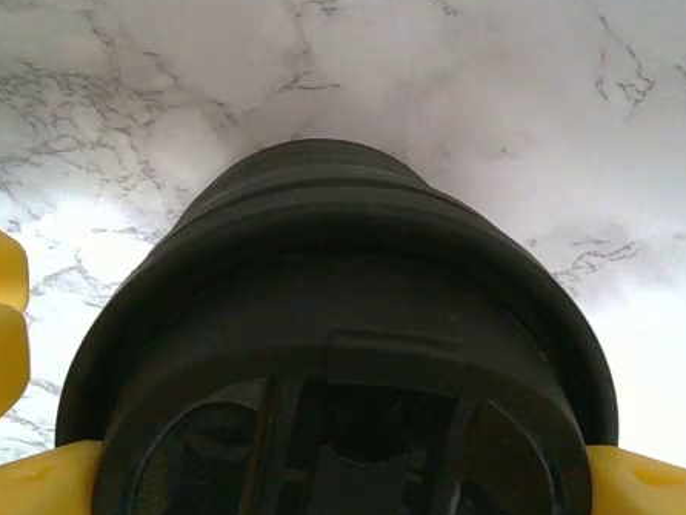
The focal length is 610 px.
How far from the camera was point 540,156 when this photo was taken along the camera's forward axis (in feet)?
0.59

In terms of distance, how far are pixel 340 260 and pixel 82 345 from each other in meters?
0.04

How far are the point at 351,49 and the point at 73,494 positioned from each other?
13.2 cm

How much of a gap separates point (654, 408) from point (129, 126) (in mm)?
194

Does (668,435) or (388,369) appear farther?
(668,435)

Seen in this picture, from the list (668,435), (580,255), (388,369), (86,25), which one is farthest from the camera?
(668,435)

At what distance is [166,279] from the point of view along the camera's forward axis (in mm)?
85

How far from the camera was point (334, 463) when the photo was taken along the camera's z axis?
0.260ft

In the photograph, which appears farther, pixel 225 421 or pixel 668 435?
pixel 668 435

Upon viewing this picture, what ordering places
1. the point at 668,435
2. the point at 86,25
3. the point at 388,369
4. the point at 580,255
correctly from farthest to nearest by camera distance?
the point at 668,435 → the point at 580,255 → the point at 86,25 → the point at 388,369

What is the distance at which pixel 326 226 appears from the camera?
0.271ft

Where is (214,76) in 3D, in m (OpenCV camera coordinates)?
(-0.036, -0.051, 0.169)

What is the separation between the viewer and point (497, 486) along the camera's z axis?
0.08 meters

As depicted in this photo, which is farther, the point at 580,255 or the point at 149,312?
the point at 580,255

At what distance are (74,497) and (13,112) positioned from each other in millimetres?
130

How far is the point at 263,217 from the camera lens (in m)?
0.08

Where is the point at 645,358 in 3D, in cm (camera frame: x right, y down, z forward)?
(10.1, 3.4, 20.3)

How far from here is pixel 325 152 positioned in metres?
0.16

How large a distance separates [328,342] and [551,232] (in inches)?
5.39

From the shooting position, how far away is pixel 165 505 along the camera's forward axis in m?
0.08

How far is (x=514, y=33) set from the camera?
16.9 centimetres

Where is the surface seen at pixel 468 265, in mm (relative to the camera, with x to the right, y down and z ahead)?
(18, 1, 86)
